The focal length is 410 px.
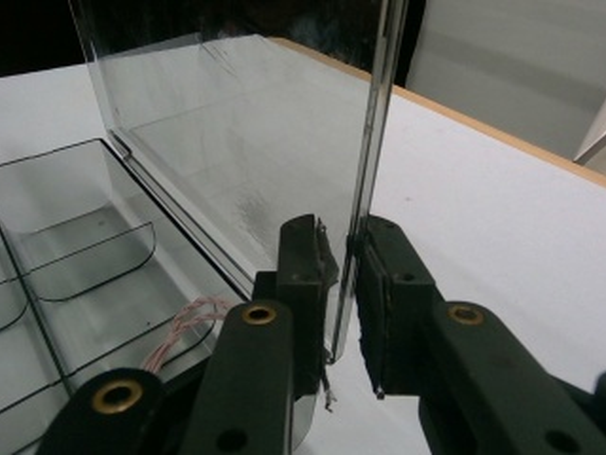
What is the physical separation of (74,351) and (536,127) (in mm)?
1671

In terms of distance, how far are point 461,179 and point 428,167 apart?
0.024 meters

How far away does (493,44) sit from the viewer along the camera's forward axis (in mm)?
1447

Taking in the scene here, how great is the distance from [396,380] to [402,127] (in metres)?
0.303

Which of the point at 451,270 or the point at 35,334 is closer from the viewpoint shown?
the point at 35,334

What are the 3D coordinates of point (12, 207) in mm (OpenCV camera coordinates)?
(-150, -10, 211)

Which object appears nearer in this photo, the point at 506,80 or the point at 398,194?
the point at 398,194

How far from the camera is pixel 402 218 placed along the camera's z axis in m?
0.257

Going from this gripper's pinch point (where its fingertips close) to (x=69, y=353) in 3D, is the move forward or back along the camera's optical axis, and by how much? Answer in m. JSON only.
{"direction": "forward", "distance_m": 0.059}

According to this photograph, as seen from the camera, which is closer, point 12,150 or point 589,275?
point 589,275

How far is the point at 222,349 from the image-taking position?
0.203 feet

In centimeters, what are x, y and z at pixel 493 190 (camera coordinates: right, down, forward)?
(13.3, -2.6, 28.6)

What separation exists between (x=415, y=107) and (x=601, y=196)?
0.169 metres

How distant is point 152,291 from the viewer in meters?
0.199

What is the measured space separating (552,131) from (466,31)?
474mm

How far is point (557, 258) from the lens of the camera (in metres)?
0.236

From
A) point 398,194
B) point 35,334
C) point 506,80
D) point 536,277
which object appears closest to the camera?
point 35,334

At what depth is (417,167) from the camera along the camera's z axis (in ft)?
0.992

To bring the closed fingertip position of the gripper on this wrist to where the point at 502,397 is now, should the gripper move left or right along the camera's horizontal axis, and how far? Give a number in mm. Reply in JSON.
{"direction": "right", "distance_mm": 17}

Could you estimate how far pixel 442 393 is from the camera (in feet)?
0.215

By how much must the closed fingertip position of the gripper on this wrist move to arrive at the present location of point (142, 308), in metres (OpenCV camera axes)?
(-0.083, 0.031, 0.079)

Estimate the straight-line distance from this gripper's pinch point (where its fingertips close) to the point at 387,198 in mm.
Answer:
168

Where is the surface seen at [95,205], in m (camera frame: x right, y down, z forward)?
(-0.122, -0.013, 0.242)

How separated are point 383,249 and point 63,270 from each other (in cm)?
18.3

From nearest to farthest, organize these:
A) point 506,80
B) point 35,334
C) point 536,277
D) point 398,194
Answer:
point 35,334
point 536,277
point 398,194
point 506,80

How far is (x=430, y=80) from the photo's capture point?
5.468ft

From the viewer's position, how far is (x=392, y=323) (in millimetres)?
75
